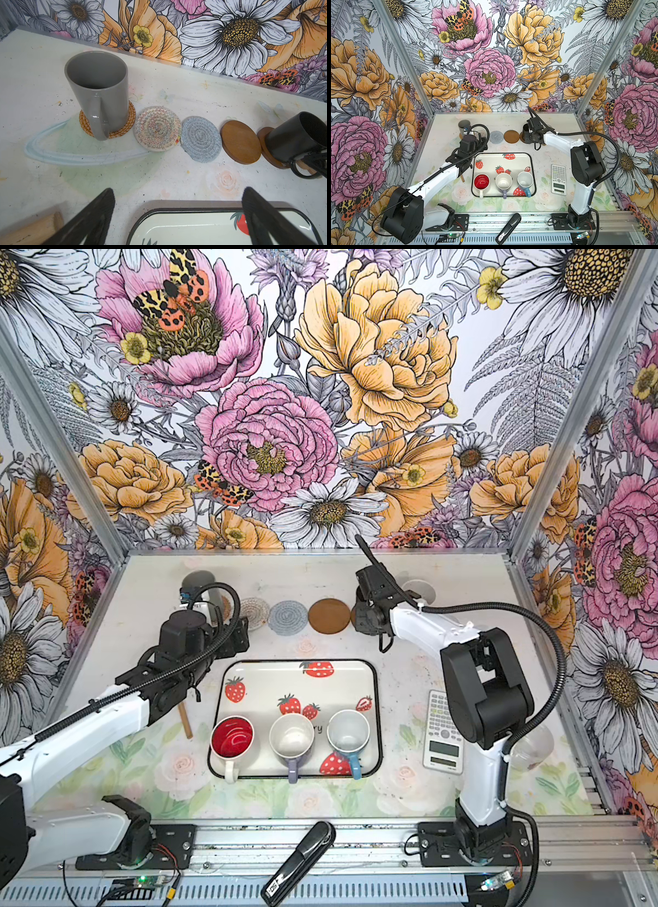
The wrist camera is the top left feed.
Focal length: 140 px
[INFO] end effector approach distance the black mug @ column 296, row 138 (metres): 0.18
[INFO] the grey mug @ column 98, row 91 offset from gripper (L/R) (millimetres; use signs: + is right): -104
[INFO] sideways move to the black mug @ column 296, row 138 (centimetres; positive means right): 25
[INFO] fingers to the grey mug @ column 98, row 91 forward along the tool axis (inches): 5
